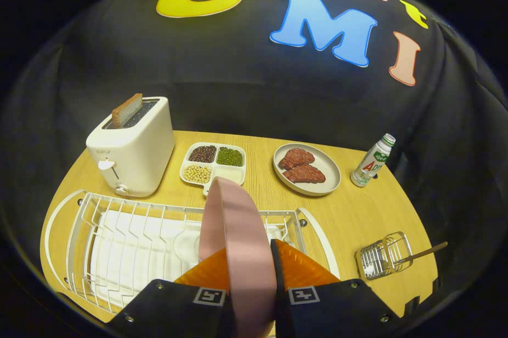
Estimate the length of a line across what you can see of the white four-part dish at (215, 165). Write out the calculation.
True size ≈ 16.0 cm
Edge pixels: (180, 166), (245, 173)
Size in the image = √((245 − 180)² + (173 − 166)²) = 65 px
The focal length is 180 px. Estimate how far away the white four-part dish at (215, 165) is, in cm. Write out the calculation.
Depth = focal length × true size / size in the image = 180 × 16.0 / 65 = 44.3 cm
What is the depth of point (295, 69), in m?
0.47
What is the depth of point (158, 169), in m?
0.35
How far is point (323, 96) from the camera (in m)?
0.55
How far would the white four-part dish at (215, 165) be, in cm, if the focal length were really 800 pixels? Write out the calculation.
Depth = focal length × true size / size in the image = 800 × 16.0 / 65 = 196.9 cm
